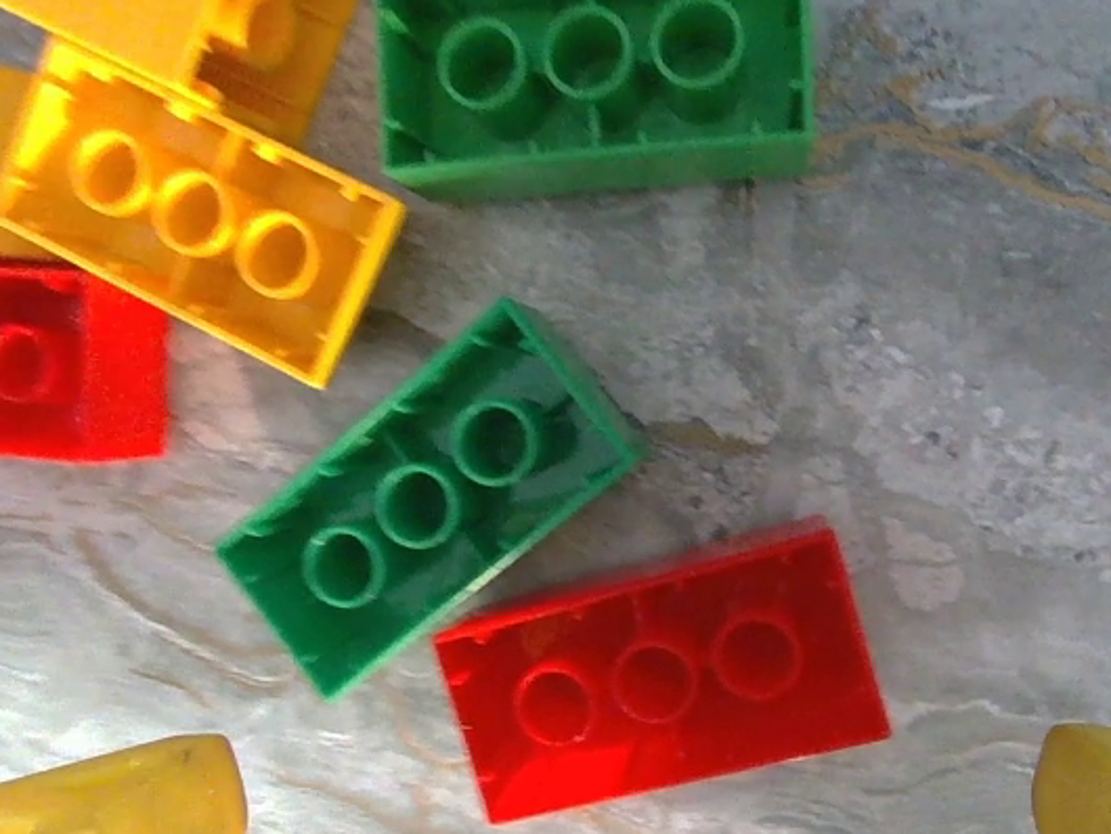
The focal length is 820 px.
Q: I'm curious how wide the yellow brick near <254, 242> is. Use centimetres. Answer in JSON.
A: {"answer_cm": 3.1}
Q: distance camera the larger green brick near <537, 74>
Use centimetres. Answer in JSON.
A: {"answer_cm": 12.4}
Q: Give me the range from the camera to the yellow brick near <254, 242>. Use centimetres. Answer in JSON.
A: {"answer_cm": 12.8}
